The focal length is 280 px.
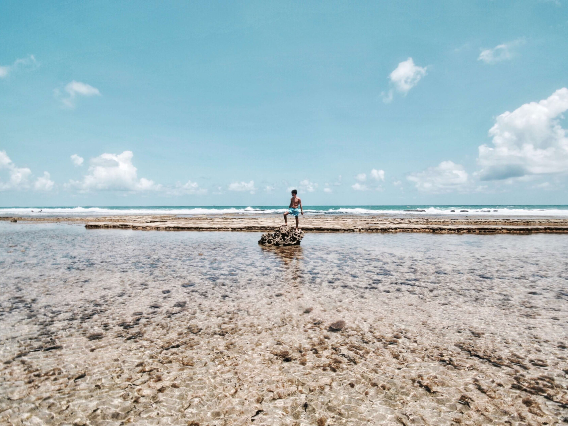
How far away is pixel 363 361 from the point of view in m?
3.99

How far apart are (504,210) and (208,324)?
91.1 m

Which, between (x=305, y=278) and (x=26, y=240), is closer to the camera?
(x=305, y=278)

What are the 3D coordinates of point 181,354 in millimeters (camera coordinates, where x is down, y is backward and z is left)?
(2113, -4181, 1522)

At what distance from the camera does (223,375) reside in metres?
3.70

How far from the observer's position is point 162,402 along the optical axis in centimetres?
320

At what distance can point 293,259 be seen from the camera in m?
11.5

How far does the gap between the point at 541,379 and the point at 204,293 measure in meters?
6.42

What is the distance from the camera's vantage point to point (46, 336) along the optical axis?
480 centimetres

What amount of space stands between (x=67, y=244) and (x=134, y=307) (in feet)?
45.4

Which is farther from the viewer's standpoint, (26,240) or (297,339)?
(26,240)

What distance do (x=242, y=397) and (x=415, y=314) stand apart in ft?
13.1

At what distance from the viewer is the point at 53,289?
24.7ft

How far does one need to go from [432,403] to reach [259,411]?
1.94 metres

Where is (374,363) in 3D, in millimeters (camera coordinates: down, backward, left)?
(2126, -3937, -1279)

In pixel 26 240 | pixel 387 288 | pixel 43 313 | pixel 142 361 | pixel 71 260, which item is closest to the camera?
pixel 142 361

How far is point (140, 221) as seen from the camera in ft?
112

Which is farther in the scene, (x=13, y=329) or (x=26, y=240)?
(x=26, y=240)

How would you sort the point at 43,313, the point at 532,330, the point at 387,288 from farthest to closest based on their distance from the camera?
1. the point at 387,288
2. the point at 43,313
3. the point at 532,330

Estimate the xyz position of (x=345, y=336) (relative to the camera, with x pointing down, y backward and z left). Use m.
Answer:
(2.11, -4.74, -1.05)

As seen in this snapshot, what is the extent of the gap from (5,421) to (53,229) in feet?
98.2

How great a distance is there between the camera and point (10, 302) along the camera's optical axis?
6467 mm

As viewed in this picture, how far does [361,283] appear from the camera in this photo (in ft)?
26.0
